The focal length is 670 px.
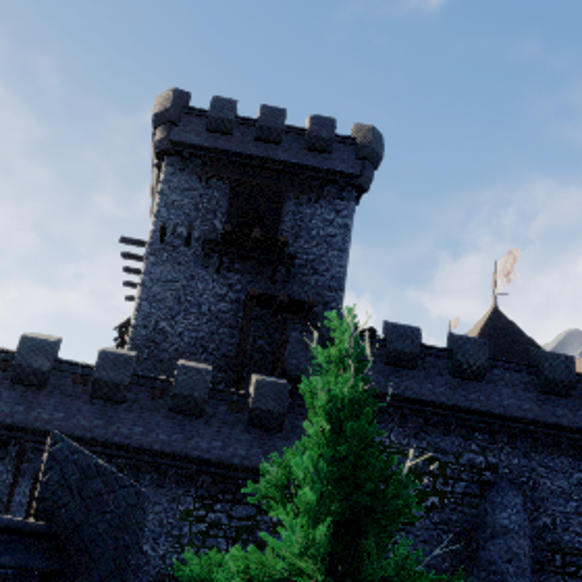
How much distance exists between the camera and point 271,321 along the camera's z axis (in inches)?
1261

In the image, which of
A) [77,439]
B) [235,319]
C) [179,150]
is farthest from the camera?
[179,150]

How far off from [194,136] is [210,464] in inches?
690

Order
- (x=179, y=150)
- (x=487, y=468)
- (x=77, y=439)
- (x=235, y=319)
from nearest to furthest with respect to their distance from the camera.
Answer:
(x=77, y=439)
(x=487, y=468)
(x=235, y=319)
(x=179, y=150)

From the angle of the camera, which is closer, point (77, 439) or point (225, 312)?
point (77, 439)

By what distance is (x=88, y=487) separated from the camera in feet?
22.1

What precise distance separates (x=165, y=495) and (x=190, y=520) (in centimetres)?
131

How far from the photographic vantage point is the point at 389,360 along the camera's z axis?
1170 inches

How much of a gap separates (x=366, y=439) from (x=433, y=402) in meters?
23.4

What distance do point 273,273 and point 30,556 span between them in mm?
26706

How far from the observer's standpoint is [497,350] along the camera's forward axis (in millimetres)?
48402

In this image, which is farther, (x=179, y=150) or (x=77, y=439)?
(x=179, y=150)

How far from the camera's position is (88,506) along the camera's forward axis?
666 cm

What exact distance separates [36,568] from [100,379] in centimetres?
1828

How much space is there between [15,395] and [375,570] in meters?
20.4

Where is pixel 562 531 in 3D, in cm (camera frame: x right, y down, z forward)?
(1134, 1037, 2940)

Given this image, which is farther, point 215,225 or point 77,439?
point 215,225

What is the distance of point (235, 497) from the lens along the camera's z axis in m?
24.0

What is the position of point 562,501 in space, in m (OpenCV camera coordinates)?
(11.45, 9.25, 29.89)

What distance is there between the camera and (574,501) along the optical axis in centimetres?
3001

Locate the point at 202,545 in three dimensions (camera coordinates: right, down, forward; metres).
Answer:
(-3.25, 9.39, 23.30)

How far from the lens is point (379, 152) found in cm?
3608

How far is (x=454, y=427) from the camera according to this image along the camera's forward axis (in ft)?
98.7
